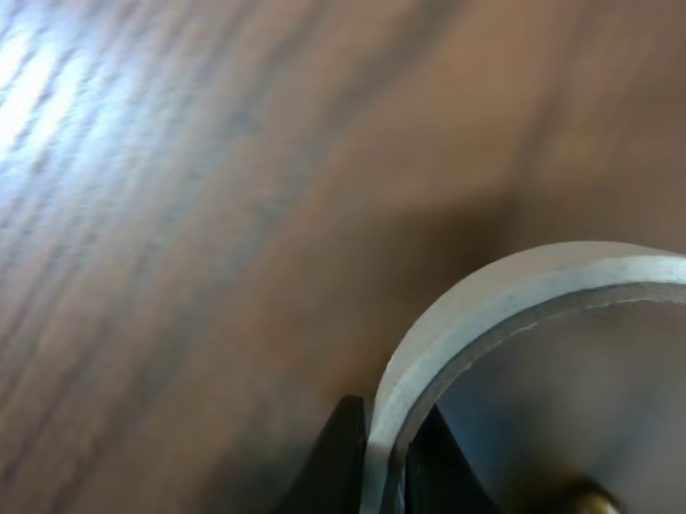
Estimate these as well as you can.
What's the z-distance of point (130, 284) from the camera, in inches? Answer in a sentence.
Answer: Measured from the camera, point (130, 284) is 4.7 inches away.
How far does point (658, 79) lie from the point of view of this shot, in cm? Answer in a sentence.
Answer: Point (658, 79) sits 14.1 centimeters from the camera.
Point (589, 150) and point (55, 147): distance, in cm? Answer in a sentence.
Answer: Going straight from point (589, 150) to point (55, 147) covers 14.6 centimeters.
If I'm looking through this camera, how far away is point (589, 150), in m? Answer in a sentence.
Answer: From the lens, point (589, 150) is about 0.140 meters away.
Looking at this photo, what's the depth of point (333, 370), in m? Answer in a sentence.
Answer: In camera coordinates, point (333, 370) has a depth of 0.133 meters.
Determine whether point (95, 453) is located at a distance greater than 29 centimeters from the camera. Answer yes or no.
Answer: no
